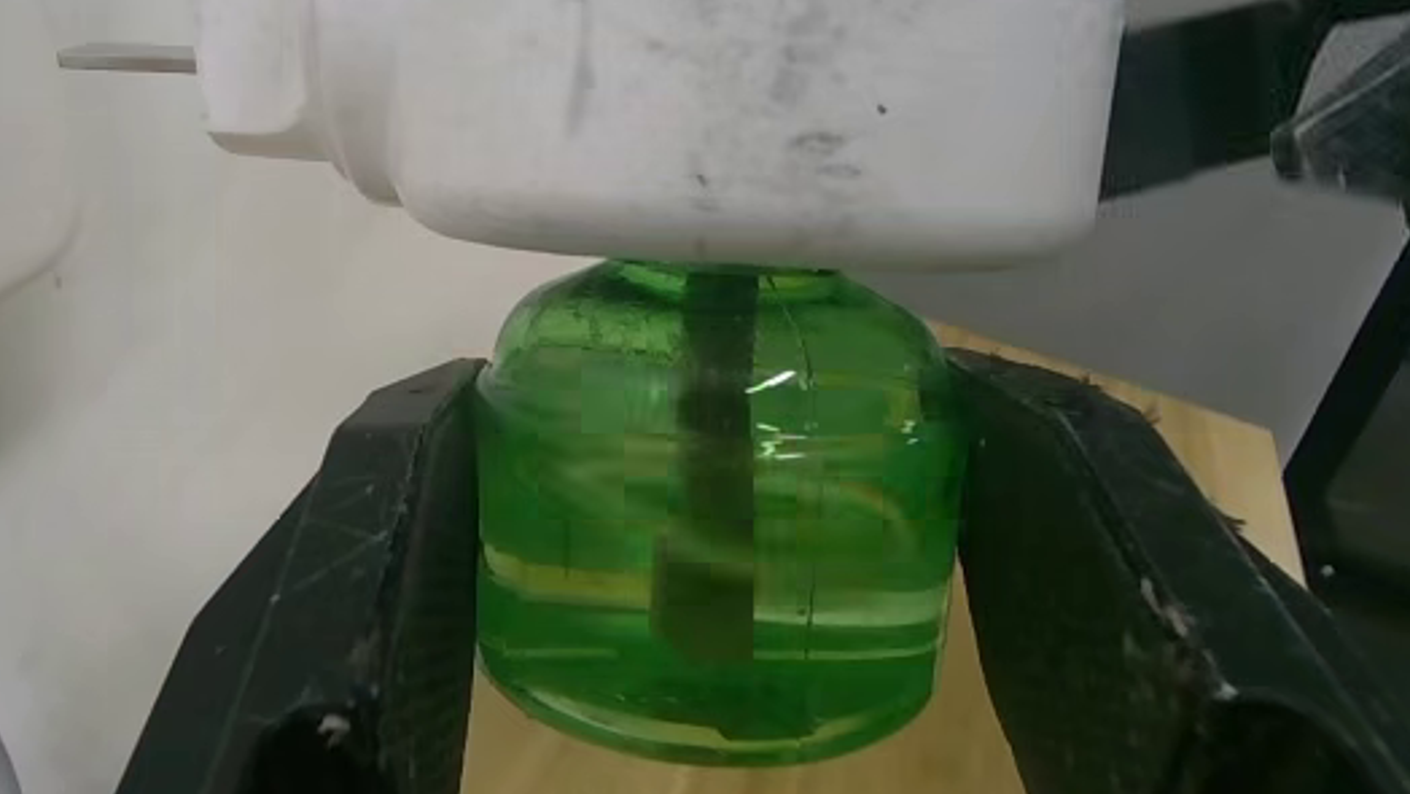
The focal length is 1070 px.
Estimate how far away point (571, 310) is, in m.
0.09
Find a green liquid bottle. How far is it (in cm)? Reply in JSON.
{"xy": [709, 547], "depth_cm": 7.9}
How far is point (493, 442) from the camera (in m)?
0.09
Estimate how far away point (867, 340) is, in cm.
8.4
